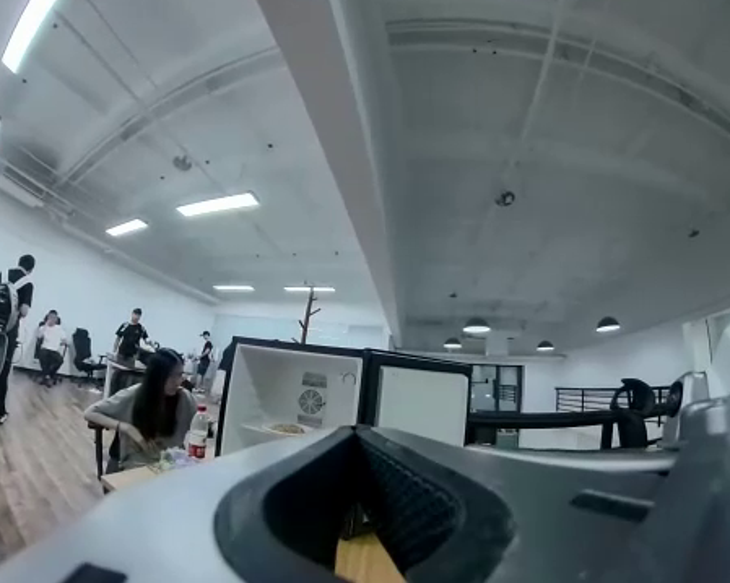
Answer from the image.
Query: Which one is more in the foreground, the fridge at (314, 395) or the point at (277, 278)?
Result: fridge at (314, 395)
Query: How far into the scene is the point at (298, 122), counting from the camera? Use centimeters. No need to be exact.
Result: 240
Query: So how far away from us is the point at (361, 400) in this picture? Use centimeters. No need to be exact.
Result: 51
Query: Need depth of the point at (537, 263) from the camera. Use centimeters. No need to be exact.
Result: 394
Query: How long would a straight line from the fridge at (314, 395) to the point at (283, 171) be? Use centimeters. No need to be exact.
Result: 320
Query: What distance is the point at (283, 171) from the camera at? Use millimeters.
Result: 3070
